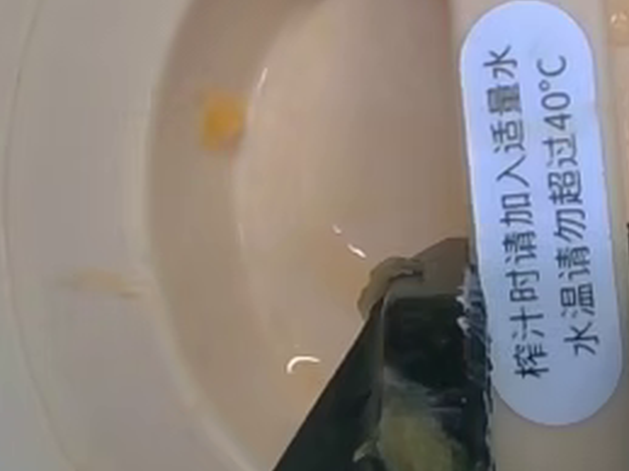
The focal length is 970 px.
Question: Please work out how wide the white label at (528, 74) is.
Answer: roughly 1.3 cm

